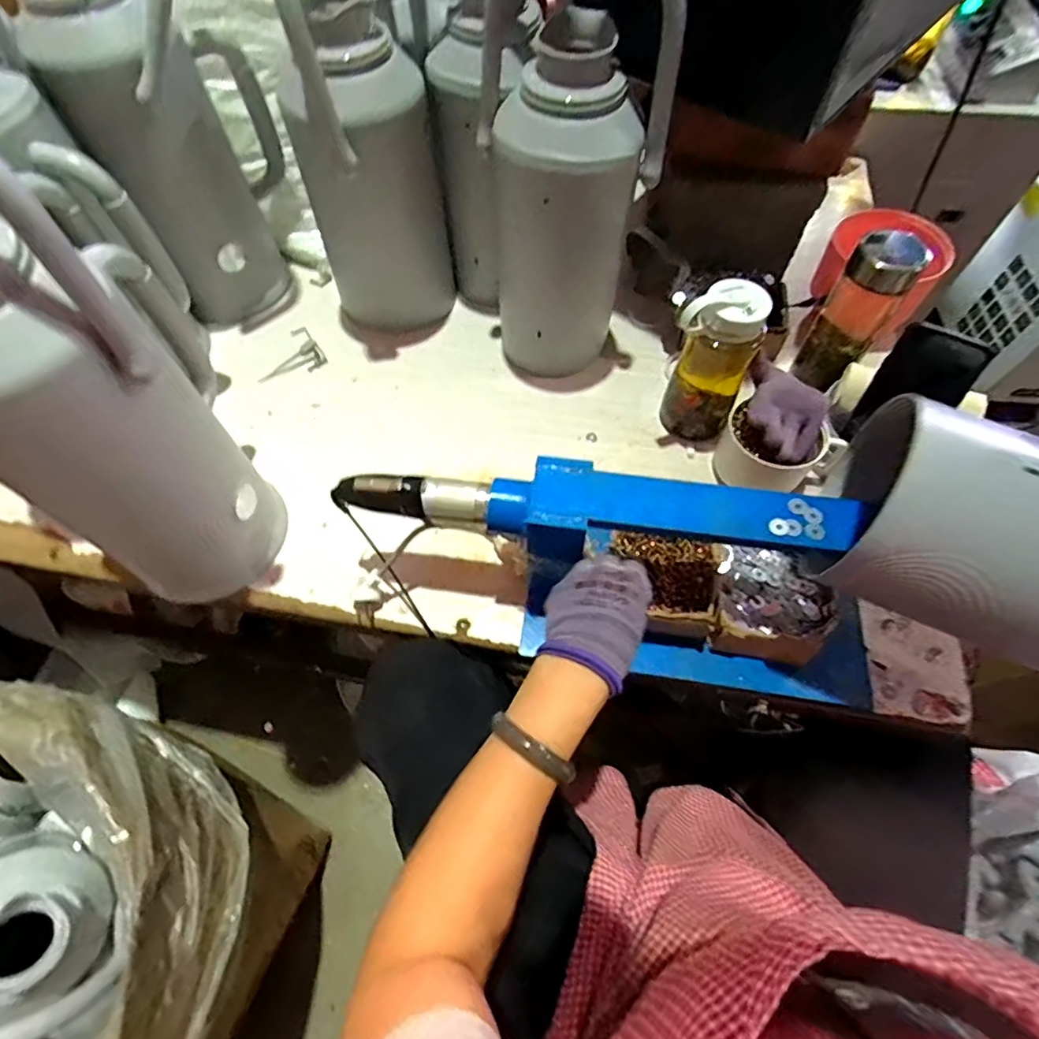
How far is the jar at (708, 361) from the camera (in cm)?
64.9
